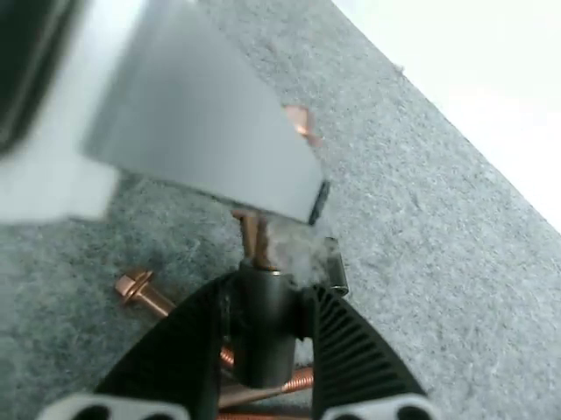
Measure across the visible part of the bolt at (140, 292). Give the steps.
Actual size ≈ 2.0 cm
Edge pixels: (128, 273), (153, 312)
Size in pixels = √((153 − 128)² + (312 − 273)²) = 46 px
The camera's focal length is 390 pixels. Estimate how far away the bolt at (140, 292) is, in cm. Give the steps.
Depth = focal length × actual size / size in pixels = 390 × 2.0 / 46 = 17.0 cm
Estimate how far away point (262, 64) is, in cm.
33.2
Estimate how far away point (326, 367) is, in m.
0.088
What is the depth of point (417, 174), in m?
0.342
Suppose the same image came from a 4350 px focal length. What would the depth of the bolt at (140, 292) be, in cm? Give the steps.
Depth = focal length × actual size / size in pixels = 4350 × 2.0 / 46 = 189.1 cm
